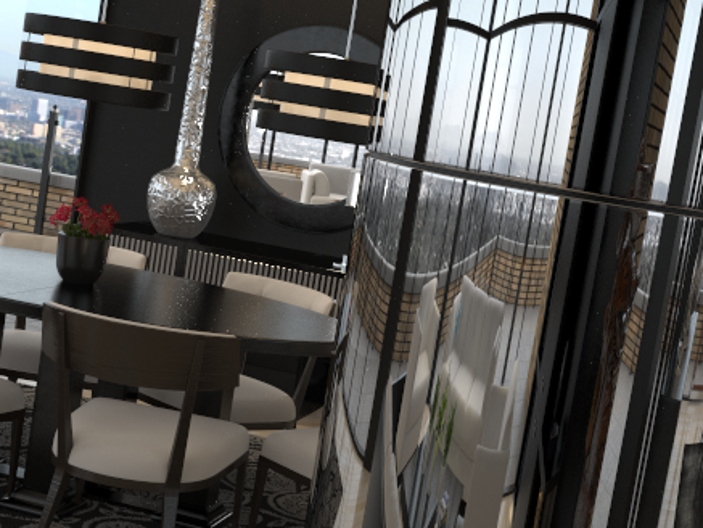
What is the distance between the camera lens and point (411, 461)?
1.31 meters

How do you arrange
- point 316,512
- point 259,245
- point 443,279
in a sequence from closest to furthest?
point 443,279, point 316,512, point 259,245

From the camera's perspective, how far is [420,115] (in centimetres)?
133

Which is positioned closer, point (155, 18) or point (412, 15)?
point (412, 15)

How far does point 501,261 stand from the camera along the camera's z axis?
1253 millimetres

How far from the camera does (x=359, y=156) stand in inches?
285

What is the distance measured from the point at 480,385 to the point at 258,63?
620 centimetres

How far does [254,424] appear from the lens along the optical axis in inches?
206

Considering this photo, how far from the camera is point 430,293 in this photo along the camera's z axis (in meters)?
1.30

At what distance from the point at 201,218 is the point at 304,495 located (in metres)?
1.95

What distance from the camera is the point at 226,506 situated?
17.2ft

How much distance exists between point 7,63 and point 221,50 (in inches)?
48.6

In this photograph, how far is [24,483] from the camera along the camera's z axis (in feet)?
15.8

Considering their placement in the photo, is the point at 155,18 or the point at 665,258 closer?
the point at 665,258

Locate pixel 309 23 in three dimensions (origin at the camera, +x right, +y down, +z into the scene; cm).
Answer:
(-21, -123, 728)

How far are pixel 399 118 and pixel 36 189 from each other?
661 centimetres

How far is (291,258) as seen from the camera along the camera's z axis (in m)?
6.92

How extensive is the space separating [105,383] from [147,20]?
2.84 metres

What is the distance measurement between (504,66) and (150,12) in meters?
6.47

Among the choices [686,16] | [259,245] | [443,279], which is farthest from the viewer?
[259,245]

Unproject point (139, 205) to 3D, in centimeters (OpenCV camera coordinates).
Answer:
(-113, -31, 759)

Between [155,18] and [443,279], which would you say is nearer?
[443,279]

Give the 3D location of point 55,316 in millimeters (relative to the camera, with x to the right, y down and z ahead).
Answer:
(-897, 158, 4300)
